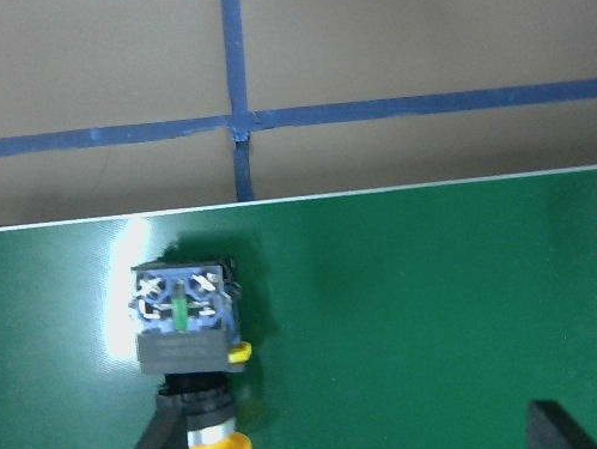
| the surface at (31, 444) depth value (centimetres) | 24 |
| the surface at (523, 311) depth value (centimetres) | 22 |
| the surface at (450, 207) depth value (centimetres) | 22 |
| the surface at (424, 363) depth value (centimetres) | 22 |
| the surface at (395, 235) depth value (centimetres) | 22 |
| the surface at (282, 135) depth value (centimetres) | 30 |
